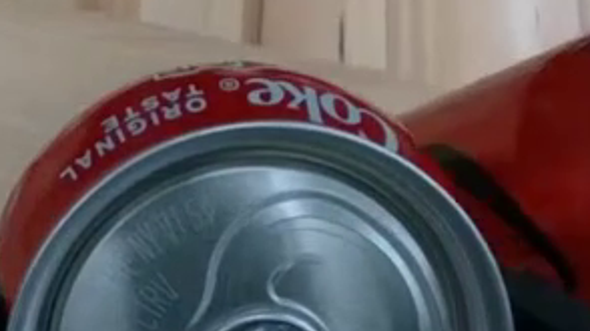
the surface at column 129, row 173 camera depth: 6.6 centimeters.
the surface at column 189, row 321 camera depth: 6.9 centimeters.
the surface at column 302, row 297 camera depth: 7.1 centimeters.
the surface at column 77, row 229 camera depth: 6.6 centimeters.
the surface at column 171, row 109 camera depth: 7.1 centimeters.
